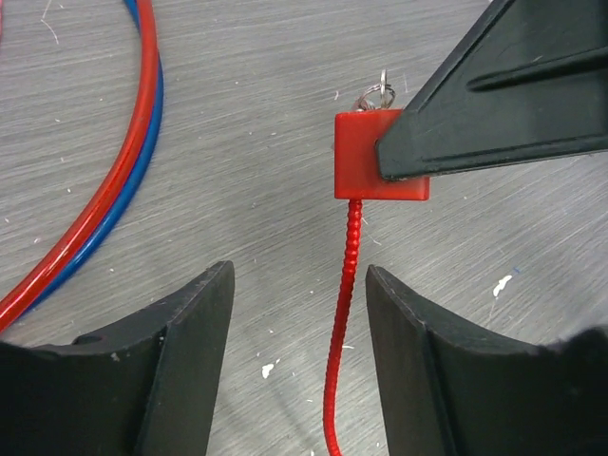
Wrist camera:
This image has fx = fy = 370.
Along the gripper's pointing direction, how far is the fingertip plane from the thick red hose seen at (26, 292)? Report lengths in millimetres.
30
What side-to-side motion aligns the claw with the thick red hose seen at (26, 292)? Report lengths in millimetres.
left: 166
